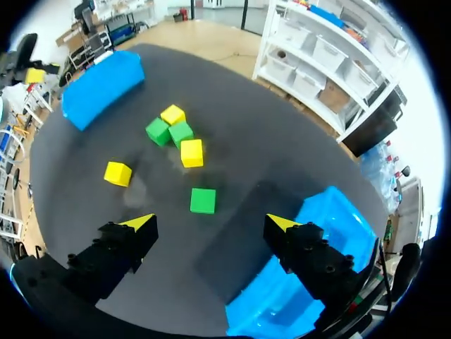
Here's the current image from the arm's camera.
> Quick one: is the green cube at (202,198) under 6cm wide? True or false?
True
> Quick one: is the yellow cube at (192,153) under 6cm wide? True or false?
True
> How far is the yellow cube at (192,153) from where the picture was taken? I need it in cm. Number only.
20.4
